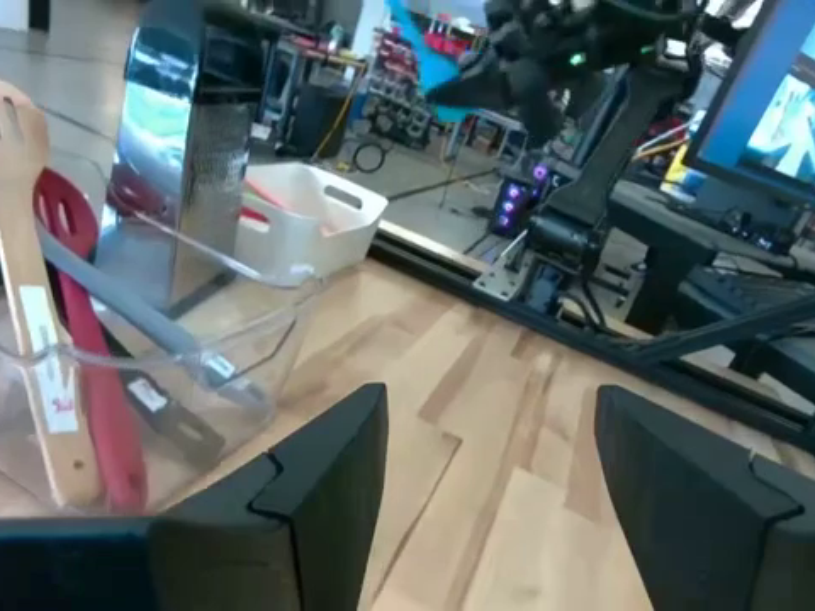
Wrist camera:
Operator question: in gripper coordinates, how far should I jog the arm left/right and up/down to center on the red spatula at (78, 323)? Left 22.9 cm, then down 6.4 cm
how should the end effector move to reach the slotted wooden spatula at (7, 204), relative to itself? Left 26.7 cm, then up 0.5 cm, then forward 22.5 cm
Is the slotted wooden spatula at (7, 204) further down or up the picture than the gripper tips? Up
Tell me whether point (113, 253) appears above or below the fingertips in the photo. Above
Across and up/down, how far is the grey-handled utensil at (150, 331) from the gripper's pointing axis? Left 19.7 cm, then down 7.6 cm
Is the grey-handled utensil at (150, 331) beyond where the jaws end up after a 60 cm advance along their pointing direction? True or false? False
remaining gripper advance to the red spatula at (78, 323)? Roughly 20.8 cm
